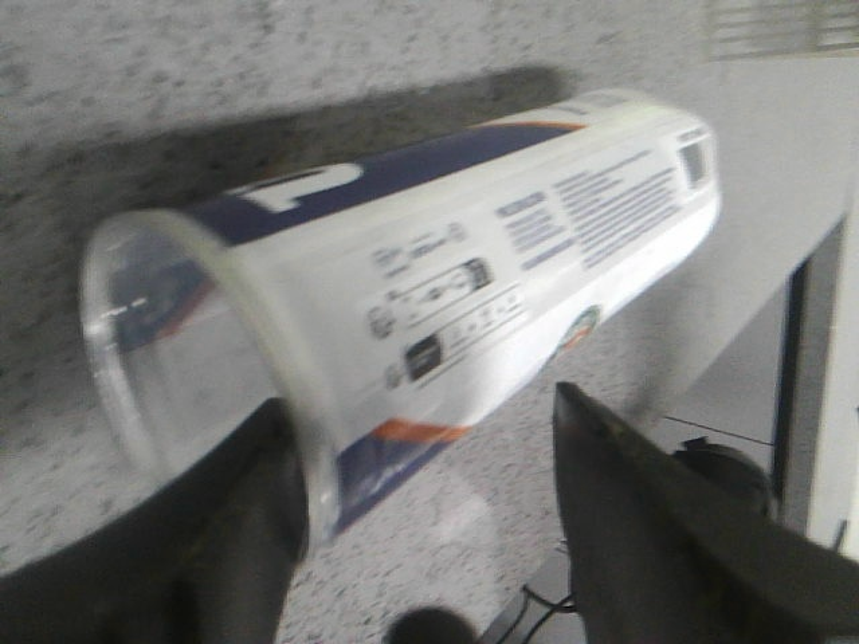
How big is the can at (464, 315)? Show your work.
Actual size ≈ 17.1 cm
Edges: (106, 408), (680, 260)
Size in pixels = √((680 - 106)² + (408 - 260)²) = 593 px
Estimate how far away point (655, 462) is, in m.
0.090
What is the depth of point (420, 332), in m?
0.126
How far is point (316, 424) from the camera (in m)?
0.109
